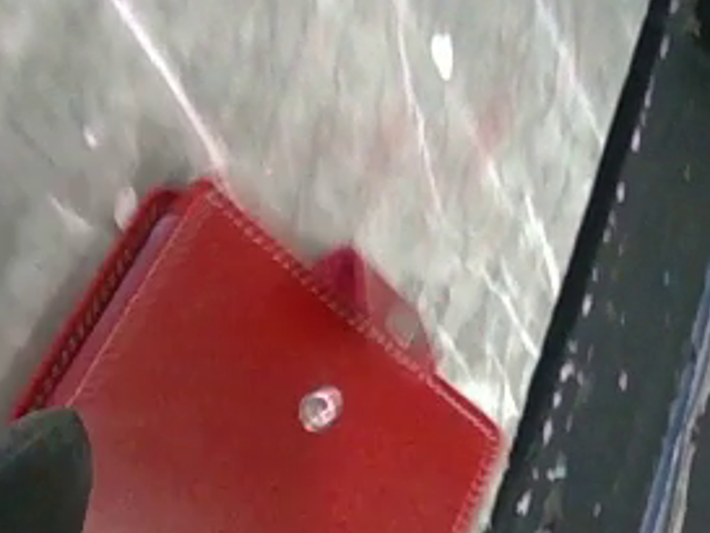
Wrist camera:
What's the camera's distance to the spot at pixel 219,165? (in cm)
25.0 centimetres
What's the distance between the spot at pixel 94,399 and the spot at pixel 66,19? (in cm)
7.5 centimetres
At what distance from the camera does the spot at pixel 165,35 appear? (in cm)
24.3 centimetres
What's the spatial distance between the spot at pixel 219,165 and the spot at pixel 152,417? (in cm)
6.2 centimetres
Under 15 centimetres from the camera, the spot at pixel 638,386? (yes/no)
no
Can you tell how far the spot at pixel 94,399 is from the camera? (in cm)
20.9 centimetres
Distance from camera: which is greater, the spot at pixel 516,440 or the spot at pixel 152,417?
the spot at pixel 516,440
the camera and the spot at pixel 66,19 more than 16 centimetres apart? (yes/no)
yes
